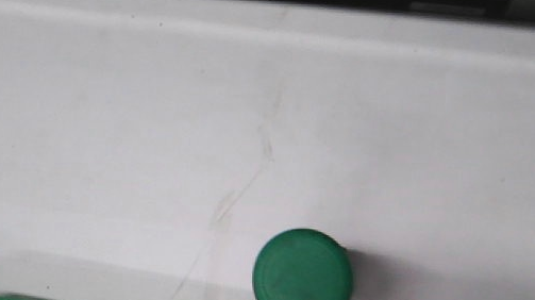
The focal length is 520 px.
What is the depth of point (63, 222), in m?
0.295
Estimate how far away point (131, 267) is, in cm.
28.4
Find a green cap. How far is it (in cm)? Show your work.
Location: (304, 279)
Endpoints: (255, 262), (350, 298)
Span in pixels = sqrt((350 - 255)^2 + (298 - 262)^2) = 102 px
True span ≈ 3.8 cm
Depth = focal length * true span / span in pixels = 520 * 3.8 / 102 = 19.4 cm
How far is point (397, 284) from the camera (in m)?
0.266
